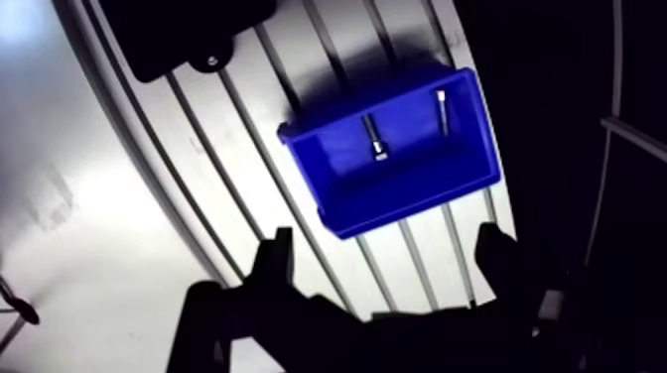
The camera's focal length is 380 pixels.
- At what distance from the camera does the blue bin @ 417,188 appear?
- roughly 13.2 in
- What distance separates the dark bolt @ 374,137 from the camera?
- roughly 13.8 in
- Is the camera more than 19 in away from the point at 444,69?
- nope
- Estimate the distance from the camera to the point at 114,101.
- roughly 13.9 in
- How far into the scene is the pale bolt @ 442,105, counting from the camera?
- roughly 13.1 in
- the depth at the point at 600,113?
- roughly 49.1 in
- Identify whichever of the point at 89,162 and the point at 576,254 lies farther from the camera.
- the point at 576,254
